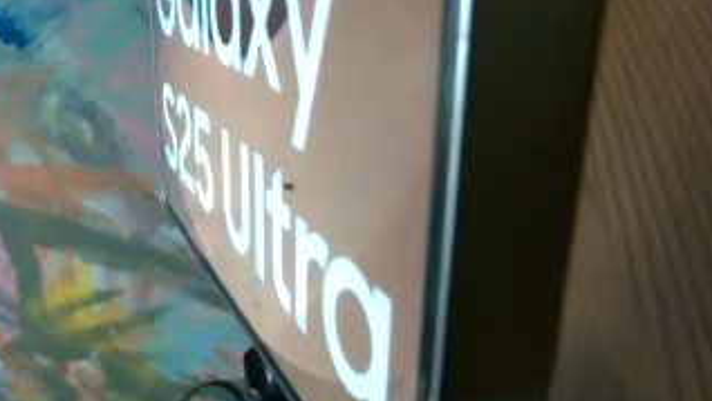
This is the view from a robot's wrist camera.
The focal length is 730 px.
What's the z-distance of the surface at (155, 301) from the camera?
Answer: approximately 112.6 cm
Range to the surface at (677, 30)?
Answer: approximately 33.6 cm
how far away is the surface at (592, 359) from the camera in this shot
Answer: approximately 30.0 cm
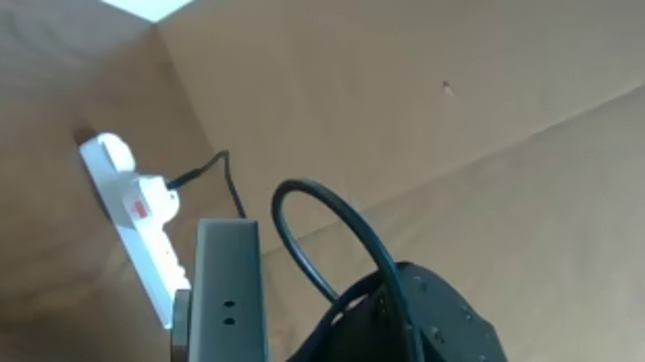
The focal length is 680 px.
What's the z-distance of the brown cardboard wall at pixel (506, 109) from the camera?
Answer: approximately 100.1 cm
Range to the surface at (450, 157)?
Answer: approximately 101.7 cm
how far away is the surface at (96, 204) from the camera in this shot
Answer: approximately 65.3 cm
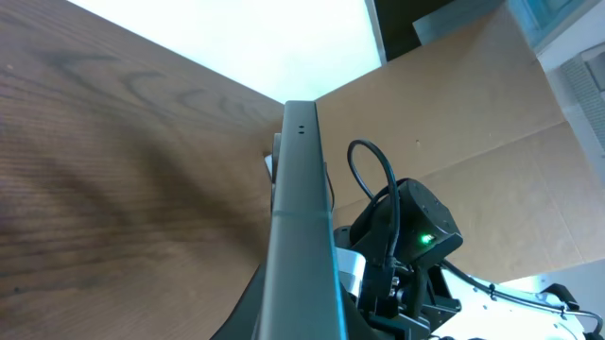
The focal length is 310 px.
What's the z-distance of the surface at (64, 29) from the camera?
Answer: approximately 37.6 cm
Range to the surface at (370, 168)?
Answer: approximately 109.0 cm
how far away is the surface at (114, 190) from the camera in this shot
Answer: approximately 35.0 cm
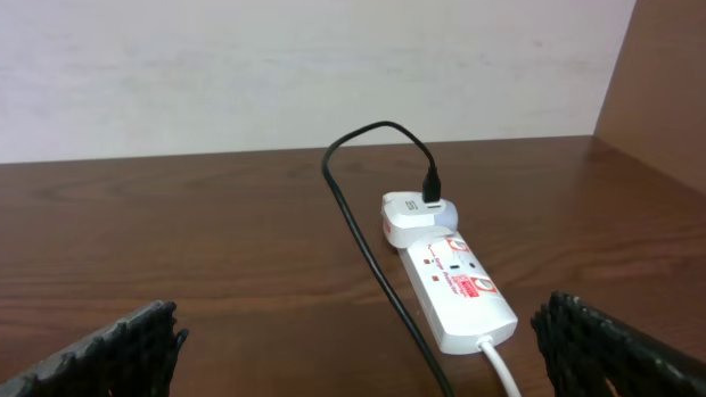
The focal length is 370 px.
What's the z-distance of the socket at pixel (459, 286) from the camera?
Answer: approximately 30.9 cm
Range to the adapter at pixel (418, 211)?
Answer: approximately 37.2 cm
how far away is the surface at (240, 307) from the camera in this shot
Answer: approximately 31.3 cm
